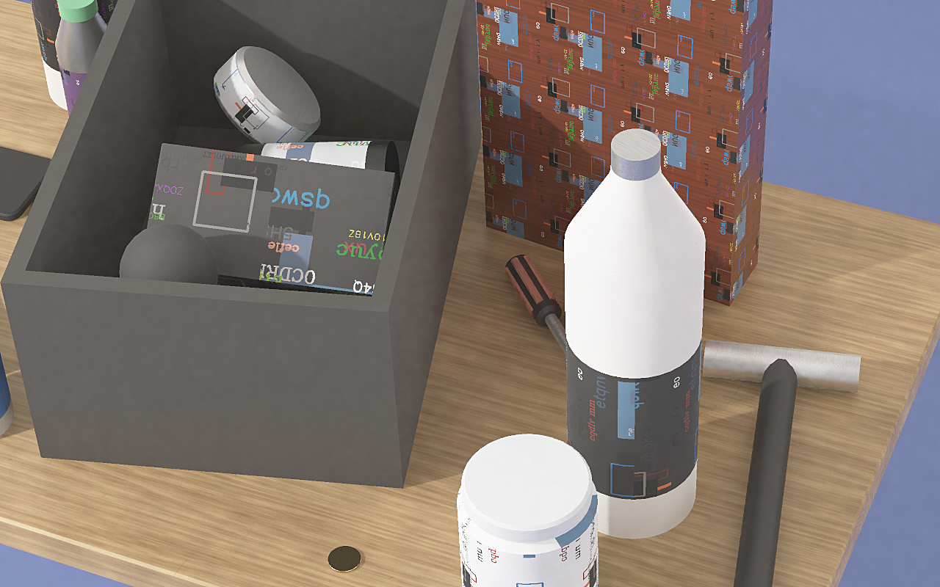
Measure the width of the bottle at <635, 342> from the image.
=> 0.09 m
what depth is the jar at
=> 1.51 m
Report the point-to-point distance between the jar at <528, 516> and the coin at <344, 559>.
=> 0.19 m
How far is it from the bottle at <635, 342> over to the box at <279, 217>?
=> 0.31 m
